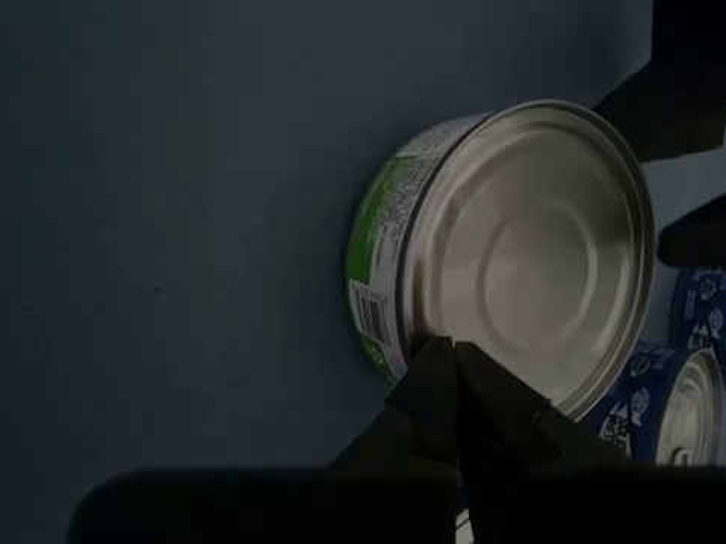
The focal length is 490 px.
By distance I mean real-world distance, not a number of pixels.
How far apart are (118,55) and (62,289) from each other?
45 mm

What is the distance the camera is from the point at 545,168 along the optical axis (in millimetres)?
126

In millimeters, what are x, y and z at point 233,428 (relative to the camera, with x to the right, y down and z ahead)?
(-29, 35, 113)

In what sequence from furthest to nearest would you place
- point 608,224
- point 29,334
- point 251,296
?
point 608,224, point 251,296, point 29,334

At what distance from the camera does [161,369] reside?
0.104 m

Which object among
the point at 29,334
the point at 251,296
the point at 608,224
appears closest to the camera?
the point at 29,334

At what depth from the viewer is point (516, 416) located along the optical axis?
2.65 inches

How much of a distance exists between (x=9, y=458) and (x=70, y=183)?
5.0 cm

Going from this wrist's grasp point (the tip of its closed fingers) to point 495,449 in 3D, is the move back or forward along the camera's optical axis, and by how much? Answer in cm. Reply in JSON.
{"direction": "back", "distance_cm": 4.1}

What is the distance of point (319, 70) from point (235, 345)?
68mm

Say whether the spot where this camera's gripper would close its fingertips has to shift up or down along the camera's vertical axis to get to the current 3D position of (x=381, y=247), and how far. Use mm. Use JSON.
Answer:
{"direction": "up", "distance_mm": 26}

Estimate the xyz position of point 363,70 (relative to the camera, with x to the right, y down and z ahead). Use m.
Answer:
(0.000, -0.051, 0.125)

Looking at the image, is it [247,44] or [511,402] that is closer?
[511,402]

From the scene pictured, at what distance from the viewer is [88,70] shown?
9.3 cm

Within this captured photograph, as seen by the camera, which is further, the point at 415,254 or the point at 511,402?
the point at 415,254

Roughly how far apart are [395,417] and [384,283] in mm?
49

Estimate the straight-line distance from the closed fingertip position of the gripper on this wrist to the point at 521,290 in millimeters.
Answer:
34

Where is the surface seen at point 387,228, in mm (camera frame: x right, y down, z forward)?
(6, -10, 115)

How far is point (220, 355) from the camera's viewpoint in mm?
111

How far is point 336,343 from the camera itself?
0.128m

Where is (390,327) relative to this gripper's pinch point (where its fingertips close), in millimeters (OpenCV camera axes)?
(-14, -7, 6)

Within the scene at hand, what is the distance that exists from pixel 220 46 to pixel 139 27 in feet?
0.049

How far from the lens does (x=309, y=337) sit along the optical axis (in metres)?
0.123

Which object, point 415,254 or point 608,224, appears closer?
point 415,254

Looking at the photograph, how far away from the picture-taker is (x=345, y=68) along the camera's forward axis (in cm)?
12.3

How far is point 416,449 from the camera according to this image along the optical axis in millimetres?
60
